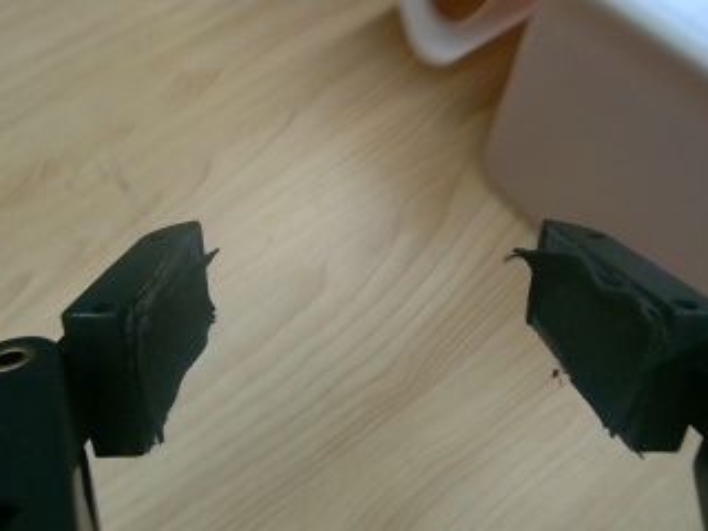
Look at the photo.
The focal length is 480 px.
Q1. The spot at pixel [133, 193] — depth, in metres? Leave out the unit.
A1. 0.276

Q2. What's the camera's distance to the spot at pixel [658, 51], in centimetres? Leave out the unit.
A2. 15.1

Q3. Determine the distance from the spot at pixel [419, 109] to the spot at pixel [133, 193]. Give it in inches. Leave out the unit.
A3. 7.1

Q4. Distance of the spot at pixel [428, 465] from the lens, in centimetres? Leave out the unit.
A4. 21.5

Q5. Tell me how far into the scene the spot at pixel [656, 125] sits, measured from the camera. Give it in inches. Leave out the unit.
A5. 6.6

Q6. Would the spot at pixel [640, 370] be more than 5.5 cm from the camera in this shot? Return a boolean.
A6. True

